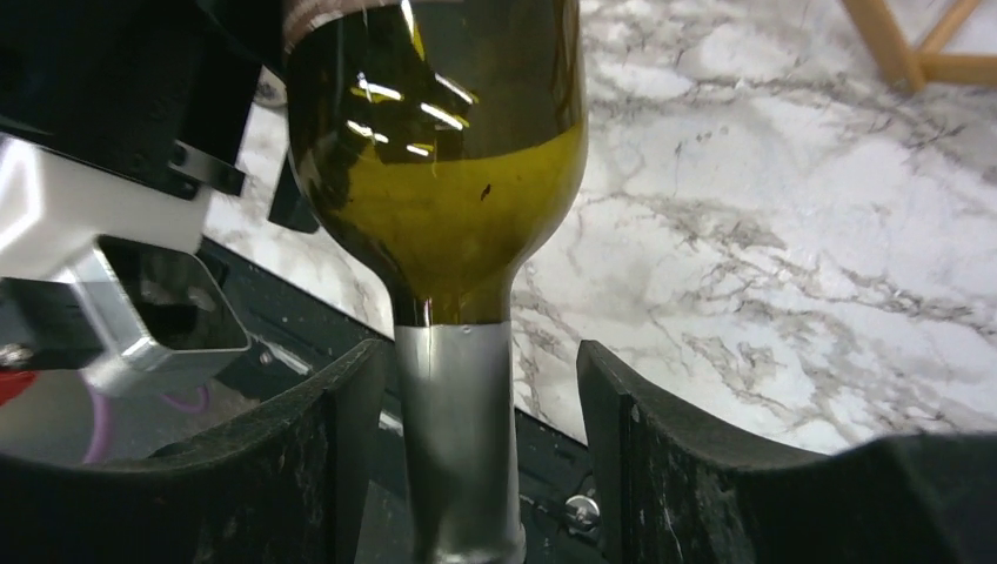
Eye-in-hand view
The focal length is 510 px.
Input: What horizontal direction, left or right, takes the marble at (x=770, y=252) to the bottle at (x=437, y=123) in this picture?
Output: left
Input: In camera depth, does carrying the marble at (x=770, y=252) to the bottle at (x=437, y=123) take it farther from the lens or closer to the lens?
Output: closer
